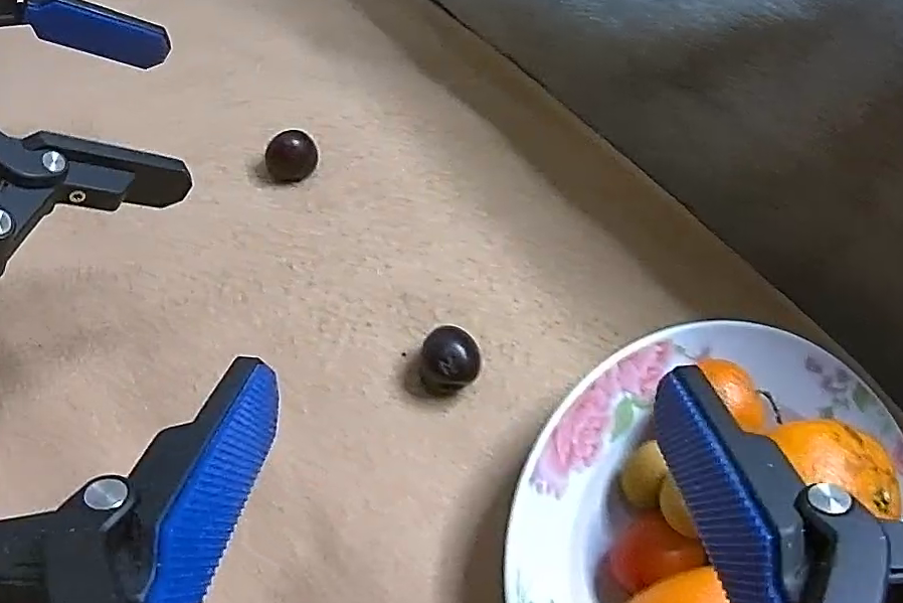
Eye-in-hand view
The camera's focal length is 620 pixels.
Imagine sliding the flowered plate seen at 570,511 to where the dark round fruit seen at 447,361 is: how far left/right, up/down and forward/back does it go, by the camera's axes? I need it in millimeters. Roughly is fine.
left 40; up 46; forward 27
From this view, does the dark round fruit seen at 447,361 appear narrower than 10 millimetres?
nope
